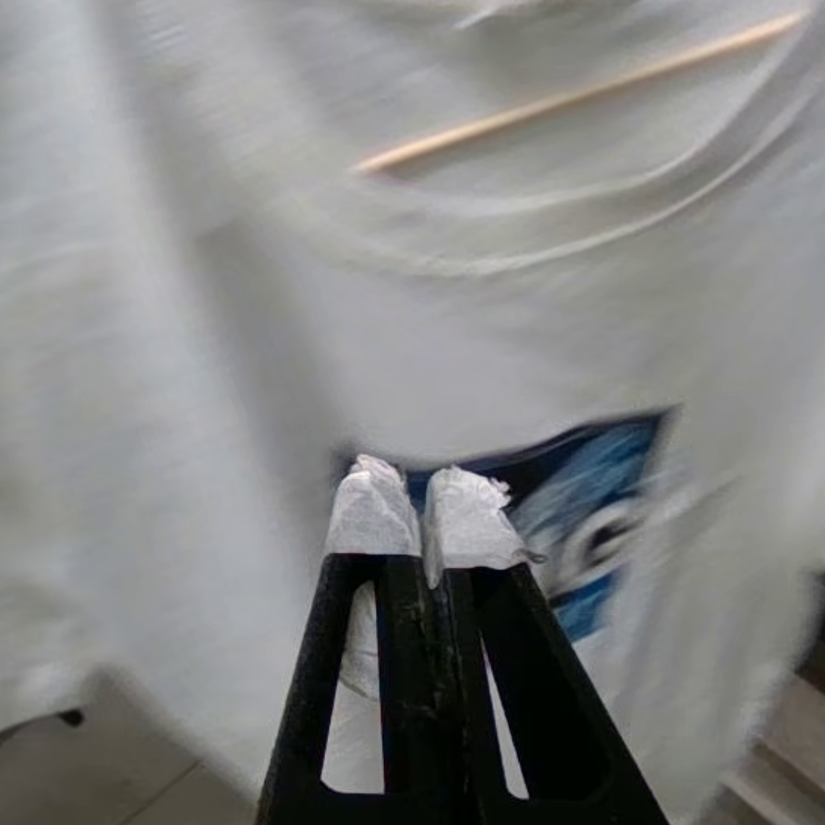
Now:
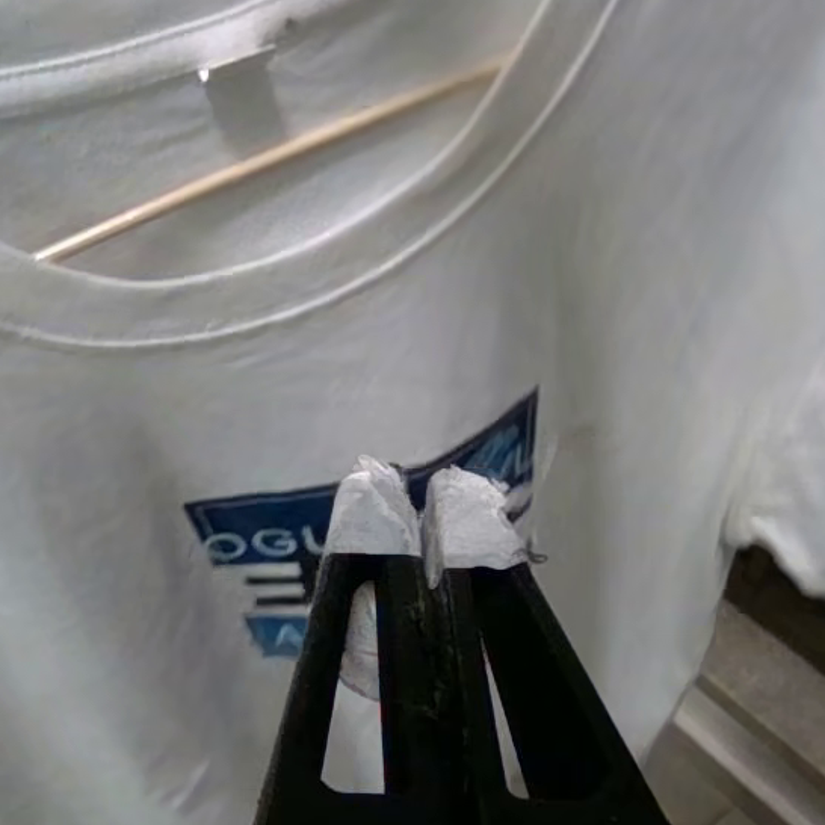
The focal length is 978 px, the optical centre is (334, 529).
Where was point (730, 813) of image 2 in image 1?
out of view
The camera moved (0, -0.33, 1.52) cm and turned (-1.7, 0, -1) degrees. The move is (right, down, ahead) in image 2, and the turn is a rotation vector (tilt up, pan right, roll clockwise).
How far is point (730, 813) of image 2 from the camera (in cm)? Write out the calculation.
Match in image 1: out of view, so can't triangulate
Depth by eye ≈ 120.9 cm
